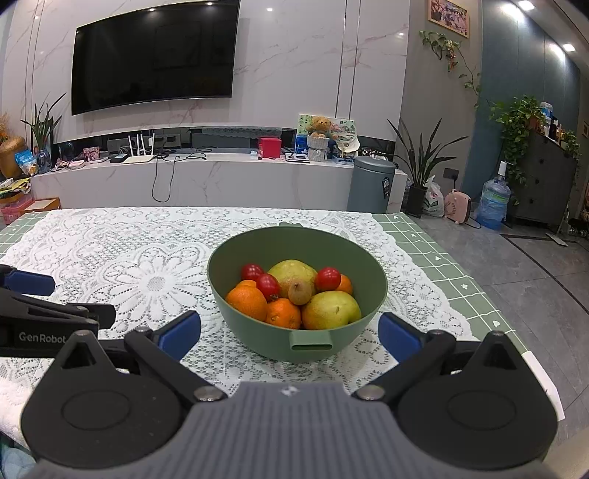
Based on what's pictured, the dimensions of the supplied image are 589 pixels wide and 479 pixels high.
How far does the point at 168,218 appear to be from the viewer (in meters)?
0.567

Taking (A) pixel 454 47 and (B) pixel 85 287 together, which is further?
(A) pixel 454 47

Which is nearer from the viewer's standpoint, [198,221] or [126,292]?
[126,292]

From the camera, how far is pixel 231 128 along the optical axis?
1.714m

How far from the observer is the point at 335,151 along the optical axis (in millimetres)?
1774

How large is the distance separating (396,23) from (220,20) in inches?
48.23

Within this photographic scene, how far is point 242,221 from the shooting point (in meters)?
0.574

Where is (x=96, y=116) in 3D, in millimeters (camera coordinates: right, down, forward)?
(-1403, -949, 1453)

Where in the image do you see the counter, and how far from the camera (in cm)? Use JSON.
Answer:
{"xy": [429, 260], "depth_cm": 49.5}

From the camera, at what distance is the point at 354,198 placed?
160.4cm

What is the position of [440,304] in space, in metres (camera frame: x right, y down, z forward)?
(0.232, 0.087, 0.376)

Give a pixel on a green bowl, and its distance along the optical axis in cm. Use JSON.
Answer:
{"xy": [298, 240], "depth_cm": 37.9}

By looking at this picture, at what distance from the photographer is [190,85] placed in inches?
55.87

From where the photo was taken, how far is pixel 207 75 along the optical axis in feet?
4.601

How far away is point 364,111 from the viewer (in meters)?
1.718

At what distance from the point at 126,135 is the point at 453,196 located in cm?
246.5

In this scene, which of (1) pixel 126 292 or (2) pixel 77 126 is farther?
(2) pixel 77 126

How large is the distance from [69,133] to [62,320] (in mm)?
2291

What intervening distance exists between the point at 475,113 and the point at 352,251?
2.319 meters
